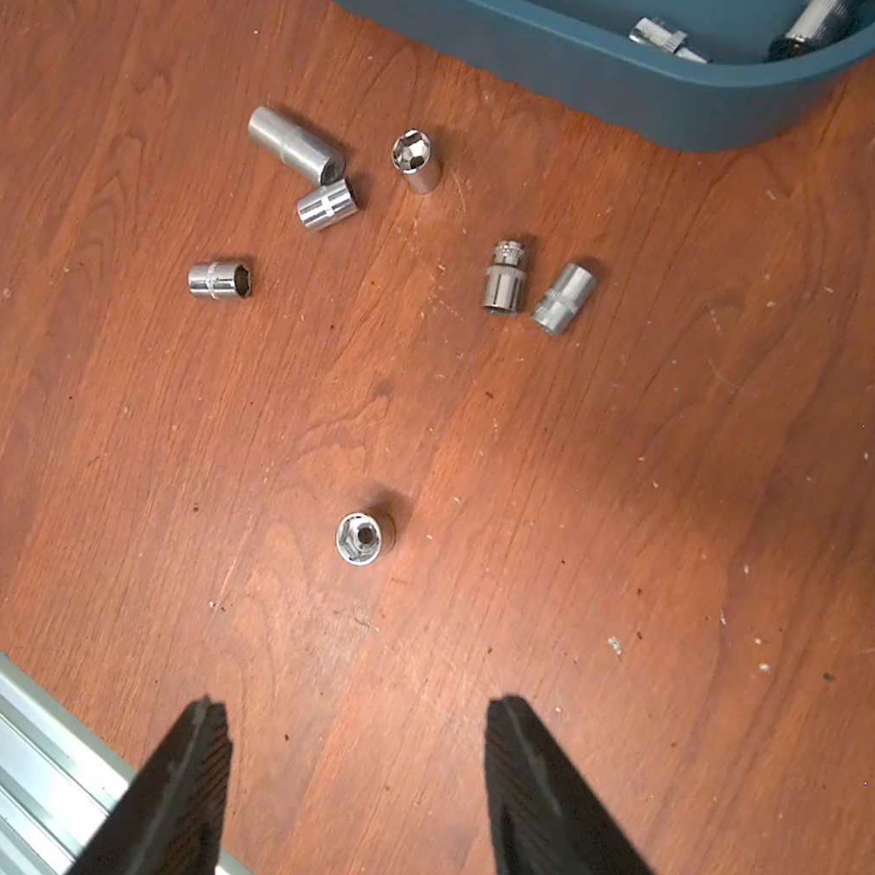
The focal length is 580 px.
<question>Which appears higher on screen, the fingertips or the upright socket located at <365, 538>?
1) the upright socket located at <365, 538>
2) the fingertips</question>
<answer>1</answer>
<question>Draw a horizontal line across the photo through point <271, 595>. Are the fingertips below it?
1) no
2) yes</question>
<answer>2</answer>
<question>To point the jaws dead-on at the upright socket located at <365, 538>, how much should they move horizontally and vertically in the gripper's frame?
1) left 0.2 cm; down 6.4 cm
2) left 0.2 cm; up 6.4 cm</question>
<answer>1</answer>
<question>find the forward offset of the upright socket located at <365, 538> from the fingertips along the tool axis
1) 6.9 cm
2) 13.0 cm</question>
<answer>2</answer>
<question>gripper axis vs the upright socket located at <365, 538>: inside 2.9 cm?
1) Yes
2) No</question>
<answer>2</answer>
